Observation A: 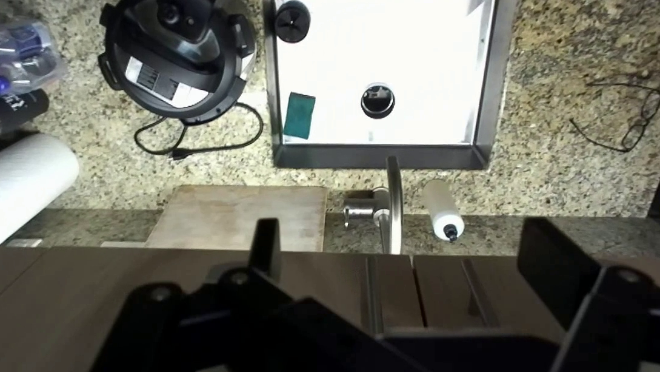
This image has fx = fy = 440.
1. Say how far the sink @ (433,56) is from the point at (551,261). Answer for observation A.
approx. 1047 mm
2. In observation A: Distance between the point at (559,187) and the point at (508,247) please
approx. 208 mm
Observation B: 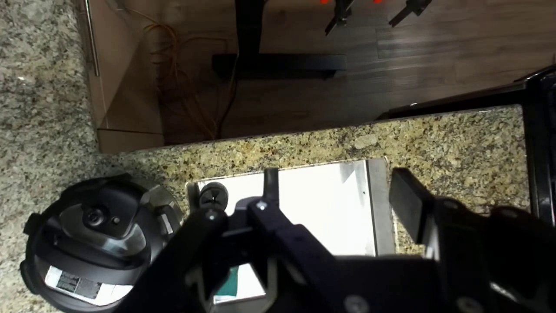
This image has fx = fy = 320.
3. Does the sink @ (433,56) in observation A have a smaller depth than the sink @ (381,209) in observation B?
no
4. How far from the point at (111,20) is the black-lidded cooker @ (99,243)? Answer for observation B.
approx. 785 mm
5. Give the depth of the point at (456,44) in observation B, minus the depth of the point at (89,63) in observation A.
716 mm
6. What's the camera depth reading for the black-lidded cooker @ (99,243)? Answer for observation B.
approx. 523 mm
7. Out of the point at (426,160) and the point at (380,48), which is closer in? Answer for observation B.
the point at (426,160)
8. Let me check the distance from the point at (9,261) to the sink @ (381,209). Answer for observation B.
approx. 932 mm
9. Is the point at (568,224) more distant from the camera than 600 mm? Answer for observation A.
yes
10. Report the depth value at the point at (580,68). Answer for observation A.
approx. 950 mm
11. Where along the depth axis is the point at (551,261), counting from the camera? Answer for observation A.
approx. 141 mm
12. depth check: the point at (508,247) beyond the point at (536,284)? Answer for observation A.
yes
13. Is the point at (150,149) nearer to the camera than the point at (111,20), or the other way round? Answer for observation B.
the point at (150,149)
